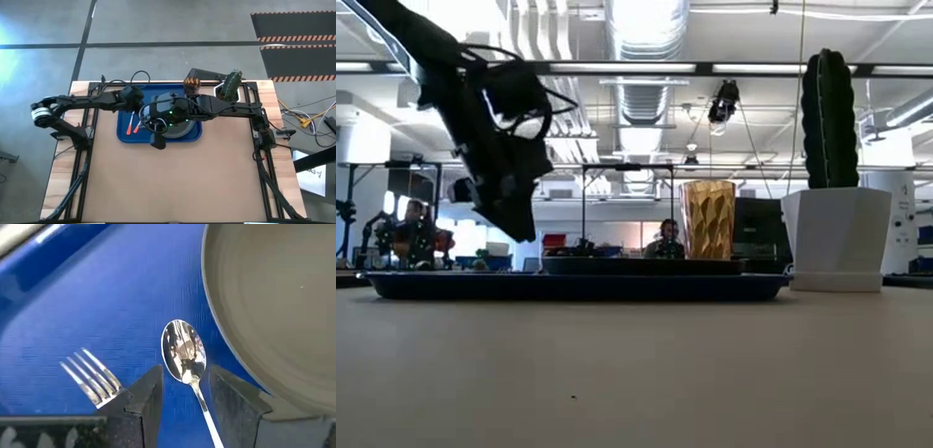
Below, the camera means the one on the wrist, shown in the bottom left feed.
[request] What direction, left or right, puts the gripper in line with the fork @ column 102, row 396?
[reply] left
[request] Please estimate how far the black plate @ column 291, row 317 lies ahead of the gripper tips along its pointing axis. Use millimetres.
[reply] 95 millimetres
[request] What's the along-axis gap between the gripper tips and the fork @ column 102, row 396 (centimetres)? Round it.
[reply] 5 centimetres
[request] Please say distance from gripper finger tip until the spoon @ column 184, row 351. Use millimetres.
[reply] 67 millimetres
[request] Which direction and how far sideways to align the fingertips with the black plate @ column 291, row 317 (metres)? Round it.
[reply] 0.11 metres to the right
